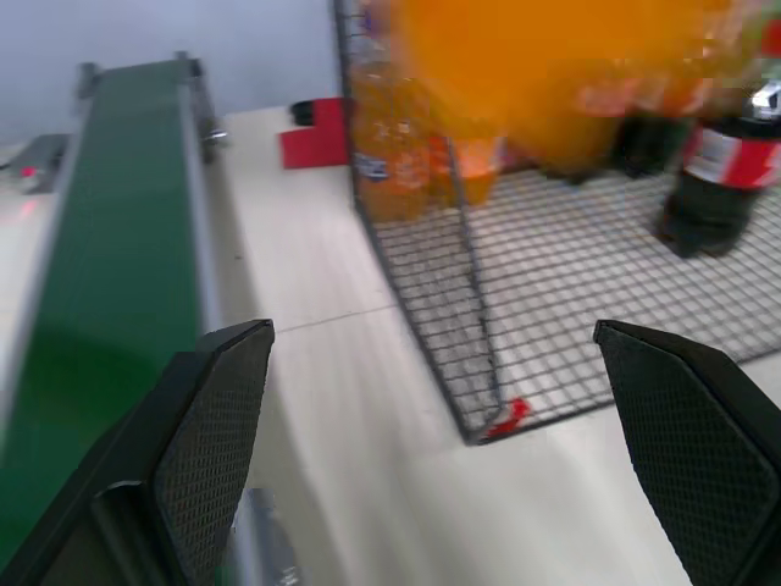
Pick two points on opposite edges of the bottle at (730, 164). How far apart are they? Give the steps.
Actual size ≈ 5.6 cm
Opposite edges: (691, 139), (765, 186)
Size in pixels = √((765 - 691)² + (186 - 139)²) = 88 px
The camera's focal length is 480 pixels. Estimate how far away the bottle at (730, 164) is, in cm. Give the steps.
Depth = focal length · actual size / size in pixels = 480 · 5.6 / 88 = 30.5 cm
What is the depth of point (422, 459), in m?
0.27
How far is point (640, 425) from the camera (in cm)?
8.6
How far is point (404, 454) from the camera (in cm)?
27.0
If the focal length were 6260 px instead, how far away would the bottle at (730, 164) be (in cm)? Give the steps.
Depth = focal length · actual size / size in pixels = 6260 · 5.6 / 88 = 398.4 cm
